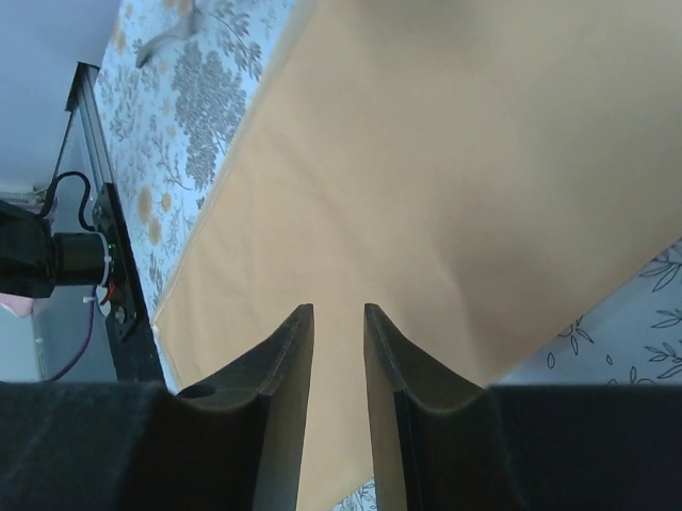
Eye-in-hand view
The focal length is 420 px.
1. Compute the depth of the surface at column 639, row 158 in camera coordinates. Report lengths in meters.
About 0.143 meters.
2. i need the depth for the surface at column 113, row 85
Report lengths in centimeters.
About 52.6 centimeters.
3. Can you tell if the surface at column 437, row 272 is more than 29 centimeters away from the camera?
Nope.
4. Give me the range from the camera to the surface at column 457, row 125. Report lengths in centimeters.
About 19.2 centimeters.
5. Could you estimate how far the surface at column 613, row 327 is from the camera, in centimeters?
About 14.8 centimeters.
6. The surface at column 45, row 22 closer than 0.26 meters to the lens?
Nope.
